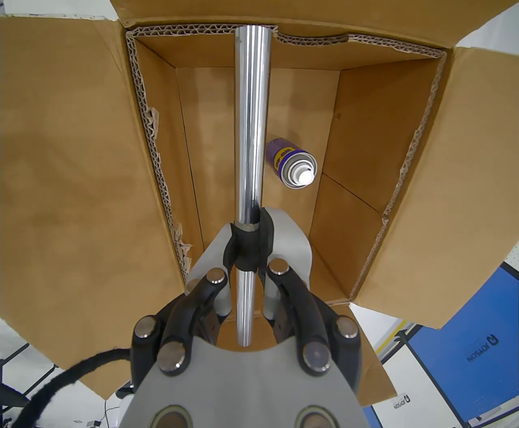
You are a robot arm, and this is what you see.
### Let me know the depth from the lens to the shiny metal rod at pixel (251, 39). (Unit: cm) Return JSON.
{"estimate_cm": 8.2}

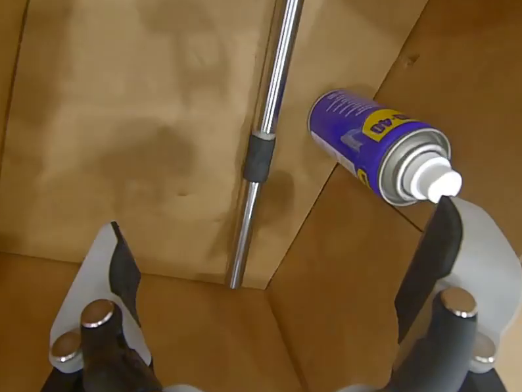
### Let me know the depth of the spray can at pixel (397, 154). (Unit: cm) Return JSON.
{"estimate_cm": 15.7}

